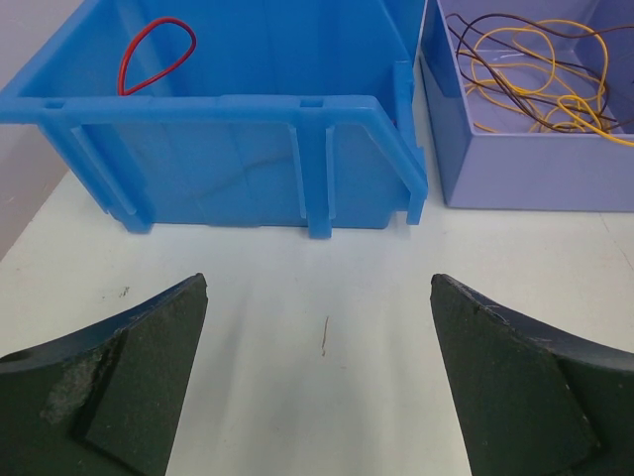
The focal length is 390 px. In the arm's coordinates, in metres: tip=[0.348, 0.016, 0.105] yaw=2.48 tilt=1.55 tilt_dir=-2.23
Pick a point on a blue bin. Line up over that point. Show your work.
Blue bin: pixel (282, 126)
Going straight down, the gripper lands at: (325, 372)
Error right in the image: about -0.018 m
Error up in the image: about 0.093 m
Image right, in the arm's axes = (cos(yaw), sin(yaw)) = (cos(2.48), sin(2.48)) = (-0.789, 0.614)
Image up, in the arm's axes = (-sin(yaw), cos(yaw)) = (-0.614, -0.789)
Move = error right * image right + error up * image up = -0.018 * (-0.789, 0.614) + 0.093 * (-0.614, -0.789) = (-0.043, -0.084) m
Goal = tip + move = (0.348, 0.016) + (-0.043, -0.084) = (0.305, -0.068) m
Length of the move = sqrt((-0.043)^2 + (-0.084)^2) = 0.094 m
Lined up before the move (within 0.02 m)? 0.094 >= 0.02, so no
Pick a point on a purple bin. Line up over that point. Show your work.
Purple bin: pixel (516, 169)
Going straight down, the gripper lands at: (325, 372)
Error right in the image: about 0.132 m
Error up in the image: about 0.119 m
Image right, in the arm's axes = (cos(yaw), sin(yaw)) = (cos(2.48), sin(2.48)) = (-0.789, 0.614)
Image up, in the arm's axes = (-sin(yaw), cos(yaw)) = (-0.614, -0.789)
Move = error right * image right + error up * image up = 0.132 * (-0.789, 0.614) + 0.119 * (-0.614, -0.789) = (-0.177, -0.013) m
Goal = tip + move = (0.348, 0.016) + (-0.177, -0.013) = (0.171, 0.003) m
Length of the move = sqrt((-0.177)^2 + (-0.013)^2) = 0.177 m
Lined up before the move (within 0.02 m)? 0.177 >= 0.02, so no
